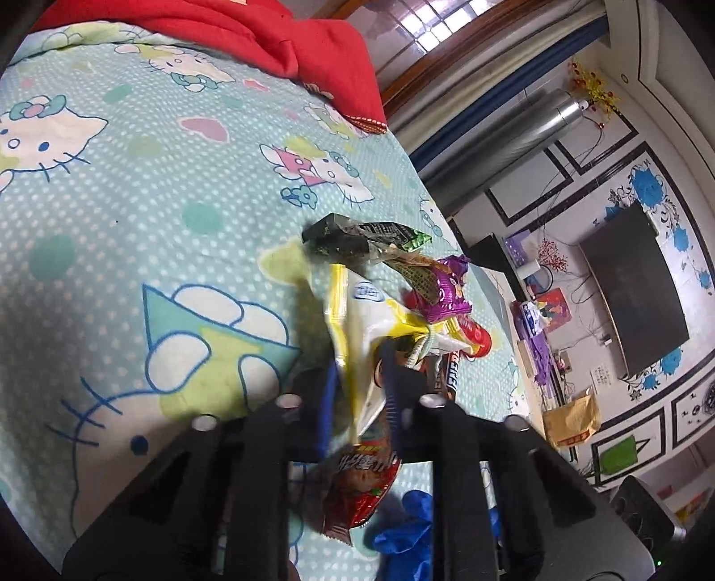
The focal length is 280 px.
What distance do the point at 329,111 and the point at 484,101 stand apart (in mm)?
1898

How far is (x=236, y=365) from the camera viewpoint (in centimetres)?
9.5

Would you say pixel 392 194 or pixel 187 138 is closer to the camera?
pixel 187 138

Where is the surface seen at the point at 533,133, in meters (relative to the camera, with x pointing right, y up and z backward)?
(1.453, 1.247, -1.668)

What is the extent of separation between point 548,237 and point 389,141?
2180 millimetres

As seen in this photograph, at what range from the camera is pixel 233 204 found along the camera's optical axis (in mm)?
131

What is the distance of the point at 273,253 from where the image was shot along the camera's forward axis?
136mm

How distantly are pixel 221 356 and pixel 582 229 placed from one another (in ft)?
8.456

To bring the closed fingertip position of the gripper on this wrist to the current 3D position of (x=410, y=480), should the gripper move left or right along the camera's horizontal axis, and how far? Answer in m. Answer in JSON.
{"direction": "right", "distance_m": 0.029}

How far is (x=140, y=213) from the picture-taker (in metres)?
0.089

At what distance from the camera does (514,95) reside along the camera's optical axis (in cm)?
150.3

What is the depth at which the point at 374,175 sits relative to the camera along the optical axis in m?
0.300

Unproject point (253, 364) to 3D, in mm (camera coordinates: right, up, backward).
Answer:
(-42, -32, -101)

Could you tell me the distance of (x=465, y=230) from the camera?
2.461m

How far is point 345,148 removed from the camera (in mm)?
284

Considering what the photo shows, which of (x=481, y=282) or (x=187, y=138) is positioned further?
(x=481, y=282)

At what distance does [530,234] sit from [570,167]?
2.540 ft

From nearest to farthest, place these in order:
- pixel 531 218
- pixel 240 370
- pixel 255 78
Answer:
pixel 240 370, pixel 255 78, pixel 531 218

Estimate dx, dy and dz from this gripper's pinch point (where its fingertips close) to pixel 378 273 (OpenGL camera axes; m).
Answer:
(0.014, 0.042, -0.046)

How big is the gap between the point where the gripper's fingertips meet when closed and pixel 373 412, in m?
0.032

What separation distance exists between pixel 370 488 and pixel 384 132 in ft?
1.417

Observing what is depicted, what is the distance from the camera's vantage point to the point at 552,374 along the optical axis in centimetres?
154.2

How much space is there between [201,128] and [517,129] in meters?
2.444

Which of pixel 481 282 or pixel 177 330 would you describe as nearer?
pixel 177 330

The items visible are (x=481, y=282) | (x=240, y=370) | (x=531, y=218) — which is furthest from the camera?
(x=531, y=218)

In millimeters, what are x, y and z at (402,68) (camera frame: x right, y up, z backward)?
(322, 1537, -1489)

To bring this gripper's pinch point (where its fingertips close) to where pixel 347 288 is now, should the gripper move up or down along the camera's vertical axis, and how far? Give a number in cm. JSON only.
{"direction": "up", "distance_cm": 3.3}
